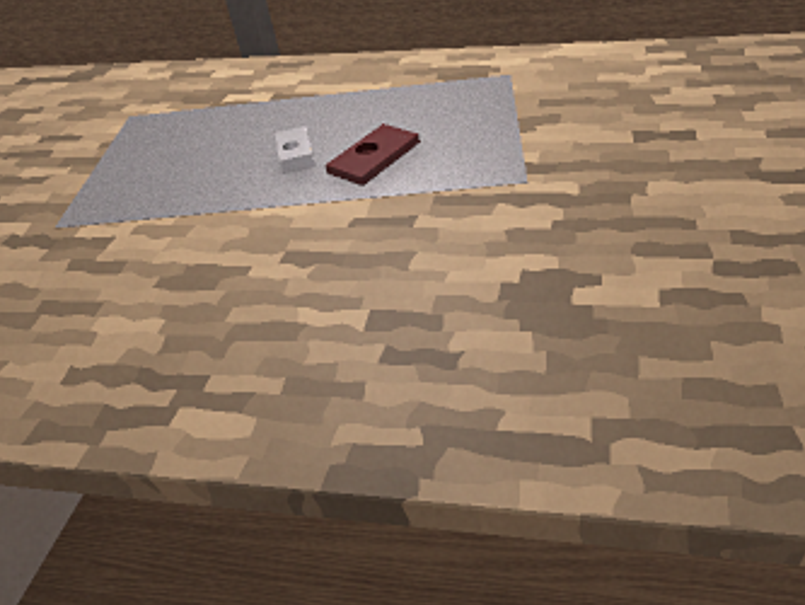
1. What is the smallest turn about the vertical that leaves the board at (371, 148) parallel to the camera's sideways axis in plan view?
About 51 deg.
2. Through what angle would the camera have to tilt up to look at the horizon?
About 42 deg.
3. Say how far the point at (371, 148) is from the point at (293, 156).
About 8.2 centimeters.
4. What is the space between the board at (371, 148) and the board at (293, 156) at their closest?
About 2.1 centimeters.
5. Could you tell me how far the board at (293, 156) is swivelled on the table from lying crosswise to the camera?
About 78 deg.
